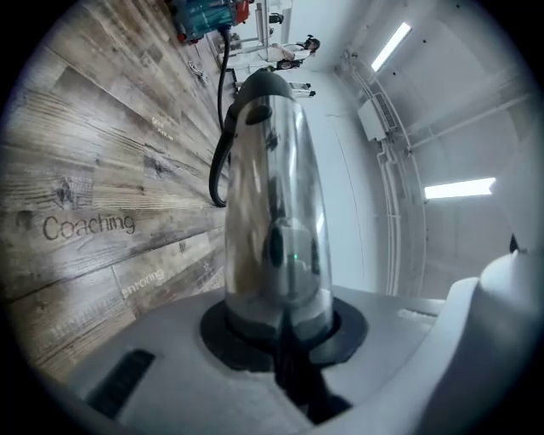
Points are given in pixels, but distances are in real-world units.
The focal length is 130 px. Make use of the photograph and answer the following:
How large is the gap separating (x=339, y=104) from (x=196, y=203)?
395.1 centimetres

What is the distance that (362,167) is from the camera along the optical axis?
254.8 cm

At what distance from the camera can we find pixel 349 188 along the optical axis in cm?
256.1

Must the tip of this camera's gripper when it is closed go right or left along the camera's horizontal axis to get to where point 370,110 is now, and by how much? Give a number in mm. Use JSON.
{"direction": "right", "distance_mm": 2070}

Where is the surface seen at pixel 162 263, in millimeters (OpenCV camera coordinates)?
(-306, 137, 268)

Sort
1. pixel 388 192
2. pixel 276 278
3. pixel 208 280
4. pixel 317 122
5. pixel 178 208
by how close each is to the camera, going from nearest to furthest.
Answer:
pixel 276 278, pixel 178 208, pixel 208 280, pixel 388 192, pixel 317 122

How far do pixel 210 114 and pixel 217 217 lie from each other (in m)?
0.80

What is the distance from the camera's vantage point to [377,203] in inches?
101.05

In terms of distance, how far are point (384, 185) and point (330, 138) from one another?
1.59 m

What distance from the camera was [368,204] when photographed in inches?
101.13

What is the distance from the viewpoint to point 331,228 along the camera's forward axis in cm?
257.2

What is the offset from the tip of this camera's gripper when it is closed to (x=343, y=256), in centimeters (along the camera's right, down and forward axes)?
(151.7, 90.3, 247.6)

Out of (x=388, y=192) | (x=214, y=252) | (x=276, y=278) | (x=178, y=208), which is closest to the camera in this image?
(x=276, y=278)

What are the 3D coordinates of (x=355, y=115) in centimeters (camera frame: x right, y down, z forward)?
(206.6, -251.9, 249.6)

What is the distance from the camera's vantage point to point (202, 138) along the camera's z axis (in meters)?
0.63

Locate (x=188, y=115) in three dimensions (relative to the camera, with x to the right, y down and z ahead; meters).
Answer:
(-0.434, -0.487, 0.471)

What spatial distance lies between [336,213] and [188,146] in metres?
2.70

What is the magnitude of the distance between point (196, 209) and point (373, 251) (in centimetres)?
356.0

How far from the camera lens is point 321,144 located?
8.301 feet

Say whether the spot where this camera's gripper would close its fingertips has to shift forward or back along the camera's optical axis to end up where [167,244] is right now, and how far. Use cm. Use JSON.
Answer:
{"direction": "forward", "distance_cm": 19.3}

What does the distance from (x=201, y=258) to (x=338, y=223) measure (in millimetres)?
2684

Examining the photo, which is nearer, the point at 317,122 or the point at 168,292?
the point at 168,292

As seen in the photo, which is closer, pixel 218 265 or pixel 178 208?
pixel 178 208

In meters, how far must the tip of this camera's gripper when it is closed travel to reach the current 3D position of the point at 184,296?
0.41

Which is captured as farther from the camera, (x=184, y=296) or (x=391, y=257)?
(x=391, y=257)

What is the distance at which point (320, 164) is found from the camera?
254.5 cm

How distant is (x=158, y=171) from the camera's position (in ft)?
1.00
